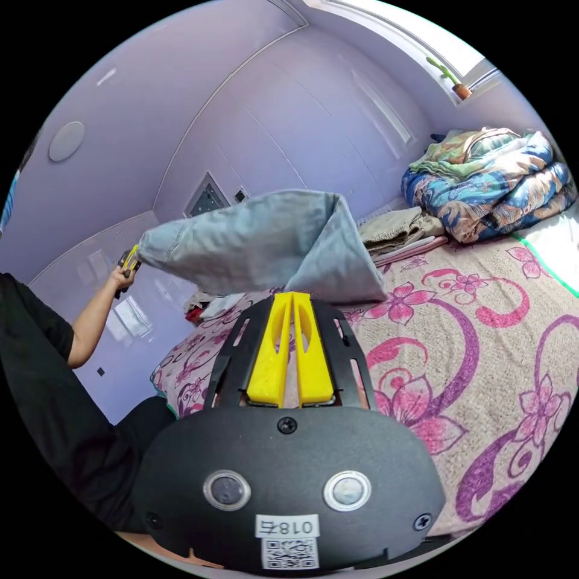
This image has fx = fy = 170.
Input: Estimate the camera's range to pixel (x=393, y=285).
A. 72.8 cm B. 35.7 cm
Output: B
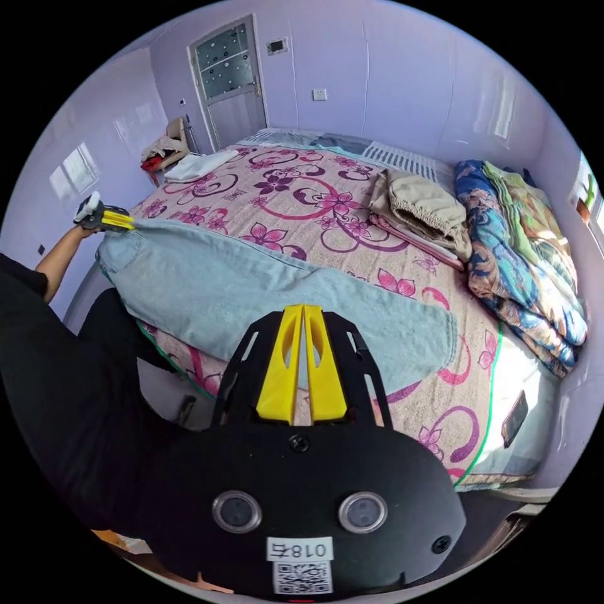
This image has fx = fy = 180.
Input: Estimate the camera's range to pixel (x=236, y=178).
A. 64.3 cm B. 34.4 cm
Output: A
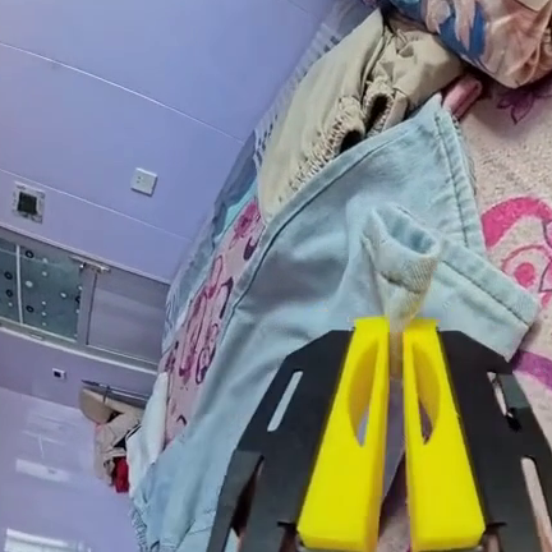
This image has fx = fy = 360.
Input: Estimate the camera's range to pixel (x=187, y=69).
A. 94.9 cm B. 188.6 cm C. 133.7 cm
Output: C
